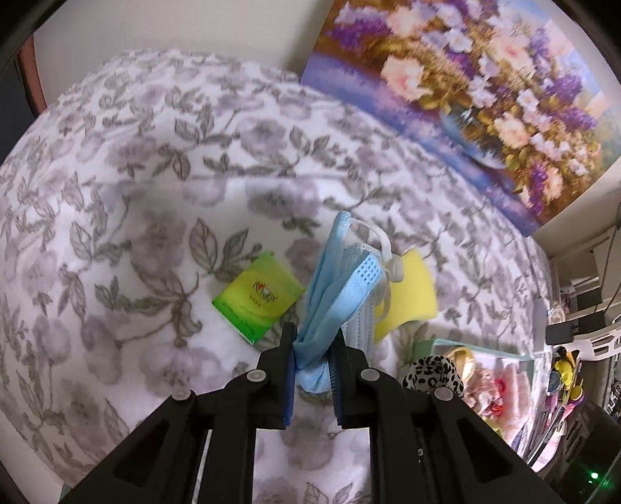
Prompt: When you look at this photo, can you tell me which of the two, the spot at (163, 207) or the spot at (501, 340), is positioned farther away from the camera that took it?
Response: The spot at (501, 340)

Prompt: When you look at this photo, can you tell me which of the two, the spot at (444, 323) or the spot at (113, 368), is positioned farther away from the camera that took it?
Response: The spot at (444, 323)

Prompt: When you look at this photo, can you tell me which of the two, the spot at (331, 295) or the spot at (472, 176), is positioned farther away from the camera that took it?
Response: The spot at (472, 176)

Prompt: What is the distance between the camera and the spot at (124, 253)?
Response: 0.178 m

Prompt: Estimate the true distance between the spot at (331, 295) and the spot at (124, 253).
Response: 0.199 m

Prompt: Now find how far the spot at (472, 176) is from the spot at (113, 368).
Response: 0.587 m

